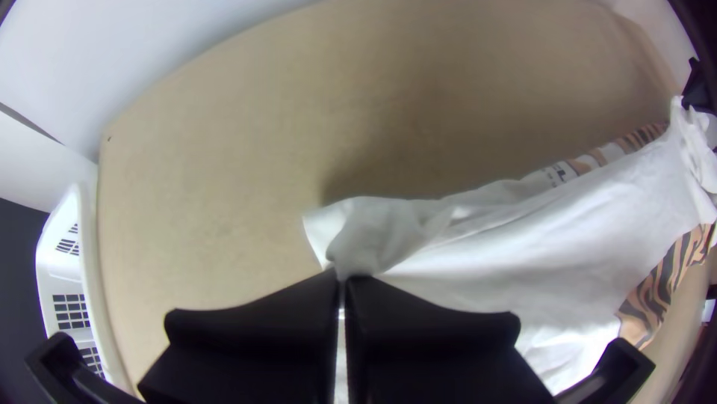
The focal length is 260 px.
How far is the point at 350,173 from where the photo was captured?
0.154m

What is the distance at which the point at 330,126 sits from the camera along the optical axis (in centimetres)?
16.2

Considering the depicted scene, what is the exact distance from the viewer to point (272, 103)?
0.173m

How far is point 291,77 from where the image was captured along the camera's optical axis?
17.6cm

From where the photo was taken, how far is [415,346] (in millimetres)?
39

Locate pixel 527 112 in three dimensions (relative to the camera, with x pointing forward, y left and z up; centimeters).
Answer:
(14.3, -13.7, 6.9)

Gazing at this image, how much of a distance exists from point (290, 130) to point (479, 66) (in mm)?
152

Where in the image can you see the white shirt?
(567,239)

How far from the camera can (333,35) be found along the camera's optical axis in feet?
0.591

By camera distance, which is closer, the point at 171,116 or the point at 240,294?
the point at 240,294

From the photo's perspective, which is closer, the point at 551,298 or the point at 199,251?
the point at 551,298

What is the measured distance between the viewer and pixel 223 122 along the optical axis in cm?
17.8

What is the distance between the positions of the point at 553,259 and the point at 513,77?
0.455 ft

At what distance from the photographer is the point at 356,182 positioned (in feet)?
0.499

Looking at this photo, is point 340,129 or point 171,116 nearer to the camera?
point 340,129

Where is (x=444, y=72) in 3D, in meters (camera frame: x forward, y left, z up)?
(0.159, -0.076, 0.098)

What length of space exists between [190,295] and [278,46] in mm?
212

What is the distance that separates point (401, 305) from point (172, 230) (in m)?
0.178
